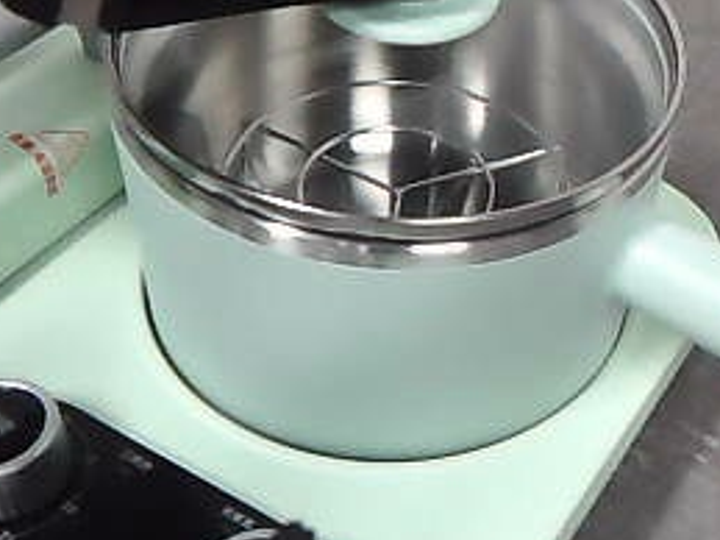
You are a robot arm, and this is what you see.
Input: Which is closer to the camera if you compare the bare steel rack located at (371, 171) and the steamer located at (398, 310)?
(A) the steamer (B) the bare steel rack
Output: (A)
Input: What's the 3D distance the steamer located at (398, 310) to the bare steel rack located at (371, 171)?
(A) 52 mm (B) 91 mm (C) 162 mm
Output: (B)
Input: what is distance of the spot at pixel (68, 123) to the camera
(A) 408 mm (B) 189 mm
Output: (A)
Input: Measure the straight-line distance from the spot at pixel (610, 335) to the spot at pixel (593, 29).
(A) 93 mm (B) 34 mm (C) 56 mm
Output: (A)
